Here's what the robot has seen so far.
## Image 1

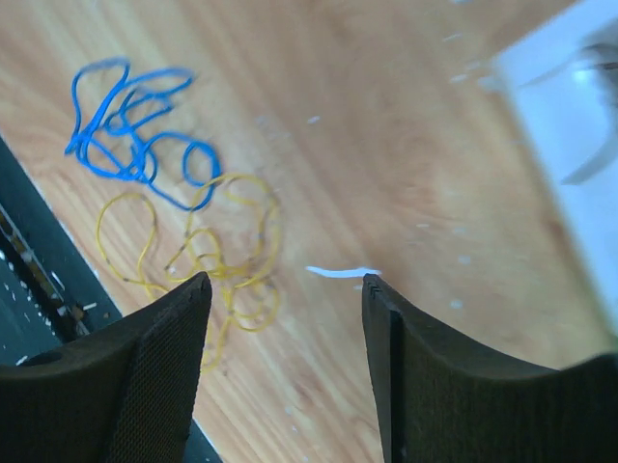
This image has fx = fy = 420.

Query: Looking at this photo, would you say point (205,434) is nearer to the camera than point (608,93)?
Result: no
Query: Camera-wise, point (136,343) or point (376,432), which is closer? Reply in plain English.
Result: Looks like point (136,343).
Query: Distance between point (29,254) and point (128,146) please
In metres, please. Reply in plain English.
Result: My estimate is 0.090m.
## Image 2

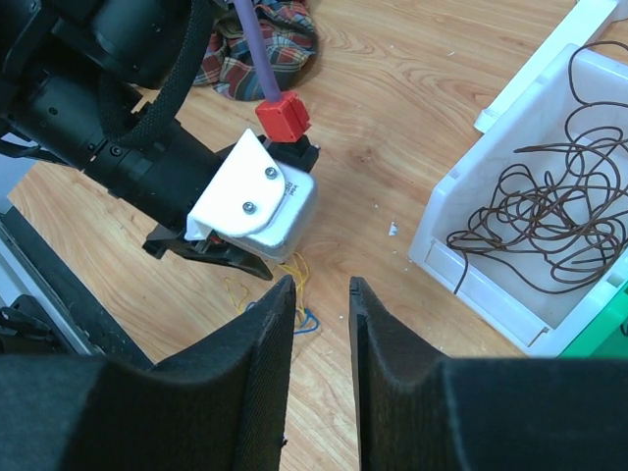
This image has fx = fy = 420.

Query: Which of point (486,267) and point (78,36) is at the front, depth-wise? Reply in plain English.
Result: It's point (78,36).
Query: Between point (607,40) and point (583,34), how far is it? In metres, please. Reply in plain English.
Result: They're about 0.031m apart.
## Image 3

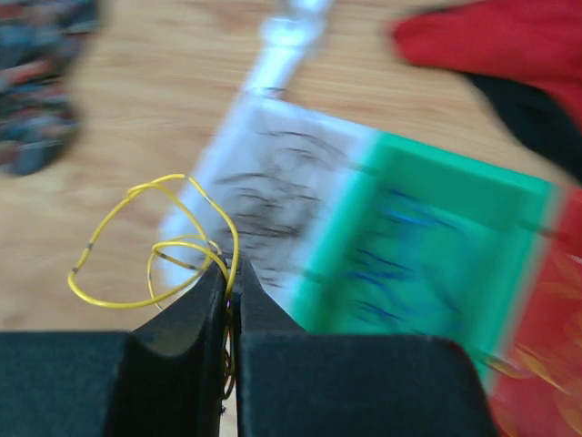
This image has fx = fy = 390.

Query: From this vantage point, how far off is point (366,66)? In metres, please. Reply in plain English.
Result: Estimated at 0.429m.
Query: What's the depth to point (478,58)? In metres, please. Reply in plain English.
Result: 0.379m from the camera.
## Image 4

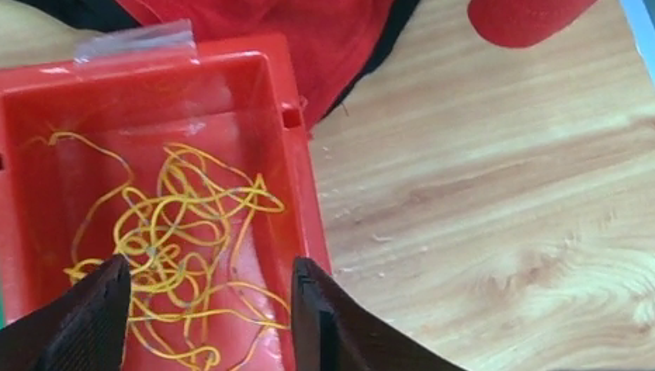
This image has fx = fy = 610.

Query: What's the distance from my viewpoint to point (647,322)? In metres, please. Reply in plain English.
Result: I'd say 0.335m.
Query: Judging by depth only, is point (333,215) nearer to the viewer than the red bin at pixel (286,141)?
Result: no
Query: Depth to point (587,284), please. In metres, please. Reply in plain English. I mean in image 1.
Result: Maybe 0.187m.
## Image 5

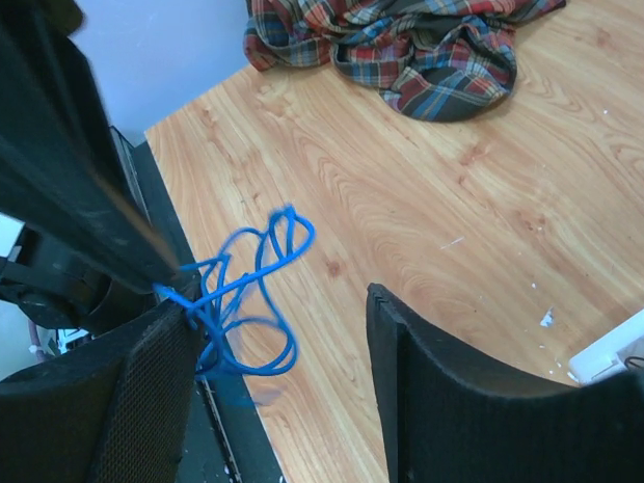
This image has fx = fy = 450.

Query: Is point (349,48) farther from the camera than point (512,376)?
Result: yes
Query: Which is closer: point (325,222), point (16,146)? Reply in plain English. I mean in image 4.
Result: Point (16,146) sits closer.
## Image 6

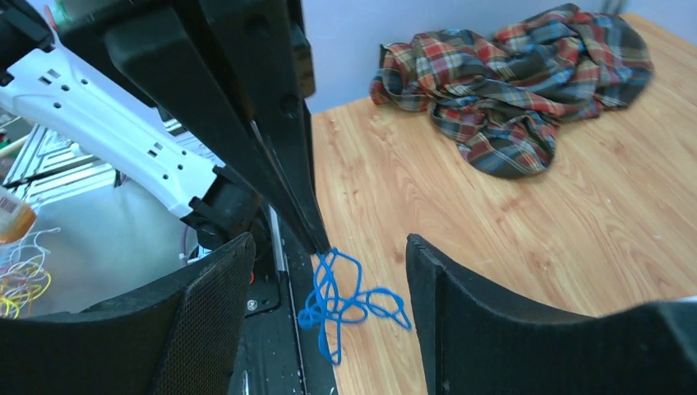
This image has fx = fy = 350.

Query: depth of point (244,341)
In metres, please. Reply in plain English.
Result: The depth is 0.436m.
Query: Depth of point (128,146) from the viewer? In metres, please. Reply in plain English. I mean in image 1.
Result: Looks like 0.205m.
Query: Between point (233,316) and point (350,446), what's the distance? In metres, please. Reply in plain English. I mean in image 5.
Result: Straight line: 0.155m.
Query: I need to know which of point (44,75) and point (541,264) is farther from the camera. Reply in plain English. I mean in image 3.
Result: My answer is point (44,75).
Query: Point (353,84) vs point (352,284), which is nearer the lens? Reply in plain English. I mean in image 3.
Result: Looks like point (352,284).
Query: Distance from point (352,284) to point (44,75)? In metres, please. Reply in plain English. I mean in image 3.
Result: About 0.455m apart.
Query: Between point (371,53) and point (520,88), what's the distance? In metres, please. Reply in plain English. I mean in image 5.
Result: Just about 0.161m.
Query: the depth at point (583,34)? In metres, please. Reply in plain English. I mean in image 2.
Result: I'd estimate 0.339m.
